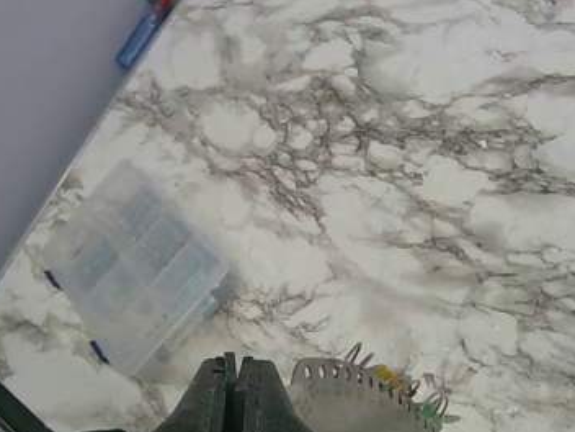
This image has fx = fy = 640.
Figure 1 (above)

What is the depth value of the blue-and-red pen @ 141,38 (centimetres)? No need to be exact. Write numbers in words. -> Eighty-five centimetres.
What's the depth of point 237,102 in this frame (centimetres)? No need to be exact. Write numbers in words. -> Sixty-nine centimetres.
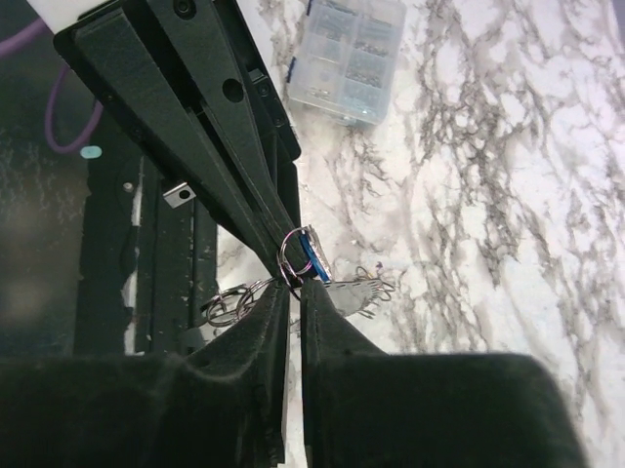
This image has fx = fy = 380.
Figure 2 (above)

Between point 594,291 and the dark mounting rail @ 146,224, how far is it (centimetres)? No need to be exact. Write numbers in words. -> Sixty-three centimetres.
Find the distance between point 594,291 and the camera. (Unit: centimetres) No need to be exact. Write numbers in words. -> Fifty-six centimetres.
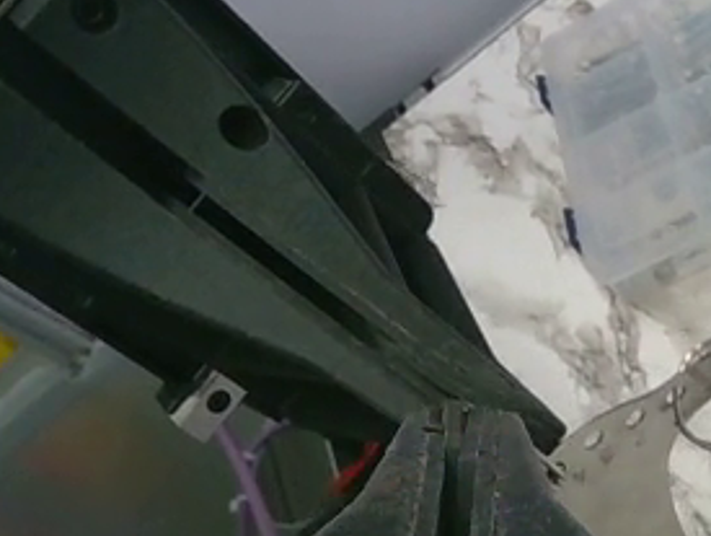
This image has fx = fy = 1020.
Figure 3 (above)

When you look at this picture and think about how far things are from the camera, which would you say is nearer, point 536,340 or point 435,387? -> Point 435,387.
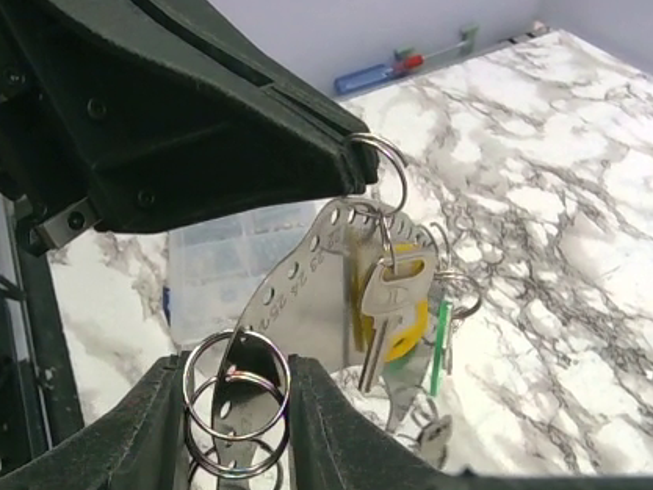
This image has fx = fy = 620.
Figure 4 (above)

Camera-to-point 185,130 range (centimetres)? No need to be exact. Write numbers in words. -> Seventeen centimetres.
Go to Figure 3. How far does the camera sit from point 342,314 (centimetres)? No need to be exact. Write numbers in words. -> Nineteen centimetres.
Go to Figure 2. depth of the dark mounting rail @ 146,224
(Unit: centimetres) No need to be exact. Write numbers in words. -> Forty-seven centimetres.
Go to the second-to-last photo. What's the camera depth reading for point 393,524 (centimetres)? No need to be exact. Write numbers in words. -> Ten centimetres.
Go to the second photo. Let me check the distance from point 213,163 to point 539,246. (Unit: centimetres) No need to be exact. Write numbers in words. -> Fifty-five centimetres.
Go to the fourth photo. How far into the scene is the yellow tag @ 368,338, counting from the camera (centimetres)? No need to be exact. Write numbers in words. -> Eighteen centimetres.
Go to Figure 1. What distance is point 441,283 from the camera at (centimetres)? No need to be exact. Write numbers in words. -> Forty-eight centimetres.
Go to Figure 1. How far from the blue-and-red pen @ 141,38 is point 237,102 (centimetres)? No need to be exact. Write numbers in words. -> Twenty-three centimetres.
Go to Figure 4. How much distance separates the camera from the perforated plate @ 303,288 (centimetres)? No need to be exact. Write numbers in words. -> Sixteen centimetres.
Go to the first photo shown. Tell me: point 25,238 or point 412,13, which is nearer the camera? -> Point 412,13.
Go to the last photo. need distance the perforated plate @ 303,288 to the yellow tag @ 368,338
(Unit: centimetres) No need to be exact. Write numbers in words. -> Three centimetres.
